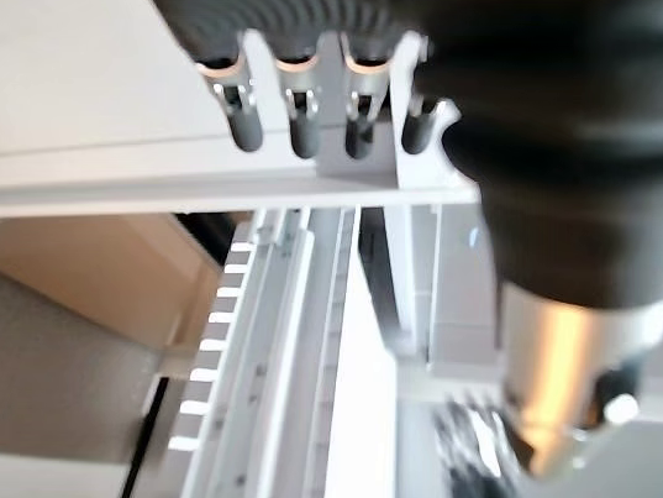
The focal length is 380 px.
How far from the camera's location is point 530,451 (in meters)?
0.144

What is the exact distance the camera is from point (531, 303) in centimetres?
8.4

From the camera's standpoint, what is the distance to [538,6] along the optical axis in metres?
0.046

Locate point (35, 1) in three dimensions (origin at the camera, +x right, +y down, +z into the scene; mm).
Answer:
(-182, -152, 248)

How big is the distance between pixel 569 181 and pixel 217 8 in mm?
67

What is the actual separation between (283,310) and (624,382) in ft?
1.359

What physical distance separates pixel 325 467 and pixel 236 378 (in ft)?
0.488

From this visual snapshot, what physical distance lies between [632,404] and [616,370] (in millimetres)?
24

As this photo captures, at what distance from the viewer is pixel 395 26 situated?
0.217ft

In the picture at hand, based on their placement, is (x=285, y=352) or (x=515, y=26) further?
(x=285, y=352)

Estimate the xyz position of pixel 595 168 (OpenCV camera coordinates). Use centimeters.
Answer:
(3.8, -1.2, 5.5)

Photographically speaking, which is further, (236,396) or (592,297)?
(236,396)

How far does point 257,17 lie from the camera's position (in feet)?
0.242

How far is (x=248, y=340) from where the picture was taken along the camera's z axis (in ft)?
1.558

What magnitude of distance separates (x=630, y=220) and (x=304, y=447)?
0.409 metres

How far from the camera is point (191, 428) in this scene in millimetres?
452

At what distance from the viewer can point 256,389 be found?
44.8 centimetres

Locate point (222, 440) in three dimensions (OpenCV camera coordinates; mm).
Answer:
(-123, 217, 433)

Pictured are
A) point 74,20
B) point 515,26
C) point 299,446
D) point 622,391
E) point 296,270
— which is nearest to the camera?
point 515,26

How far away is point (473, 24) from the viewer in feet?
0.171

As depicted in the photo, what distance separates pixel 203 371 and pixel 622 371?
46.9cm

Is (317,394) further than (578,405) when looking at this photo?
Yes

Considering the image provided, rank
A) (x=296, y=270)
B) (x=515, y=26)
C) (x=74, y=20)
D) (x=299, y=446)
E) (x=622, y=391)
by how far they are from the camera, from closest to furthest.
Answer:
(x=515, y=26) → (x=622, y=391) → (x=74, y=20) → (x=299, y=446) → (x=296, y=270)
